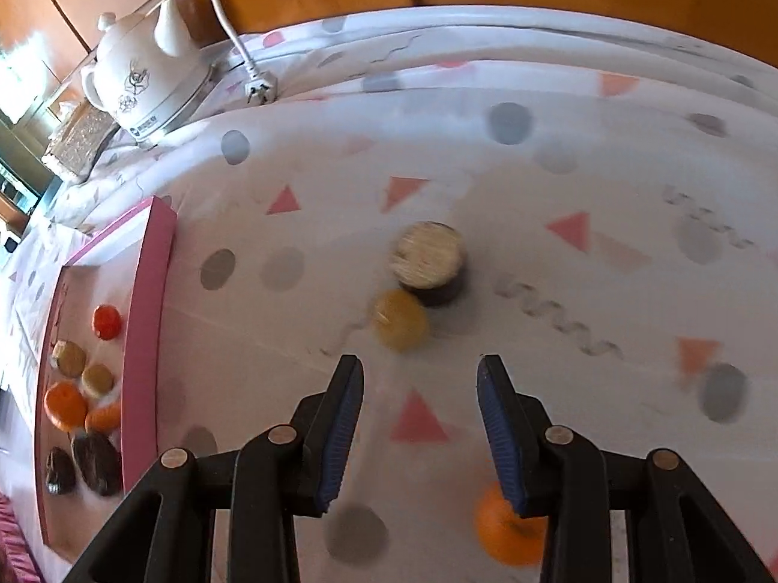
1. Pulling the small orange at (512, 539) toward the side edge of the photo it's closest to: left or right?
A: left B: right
B: right
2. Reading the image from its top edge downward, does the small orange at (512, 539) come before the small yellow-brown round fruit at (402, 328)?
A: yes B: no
B: no
